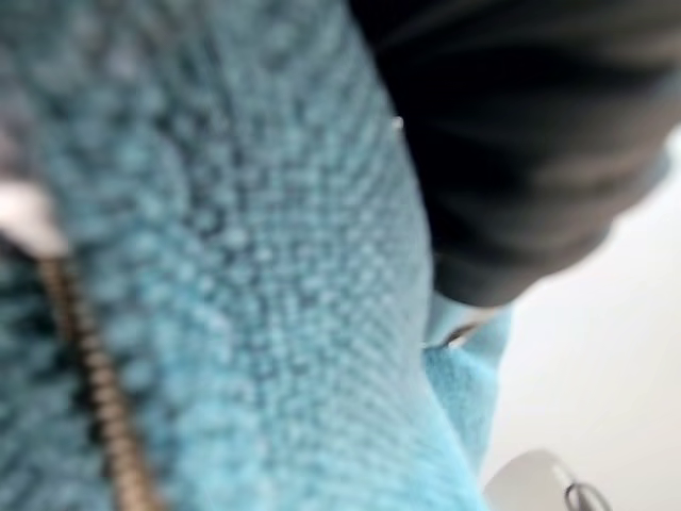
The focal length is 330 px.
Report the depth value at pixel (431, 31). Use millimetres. Roughly 50 mm.
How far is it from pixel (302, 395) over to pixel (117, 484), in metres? About 0.017 m, straight-line.
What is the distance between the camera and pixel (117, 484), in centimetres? Estimated at 2.7 cm.
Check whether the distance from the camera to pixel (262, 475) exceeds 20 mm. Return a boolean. True
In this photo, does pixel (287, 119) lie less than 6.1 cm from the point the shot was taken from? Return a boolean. True
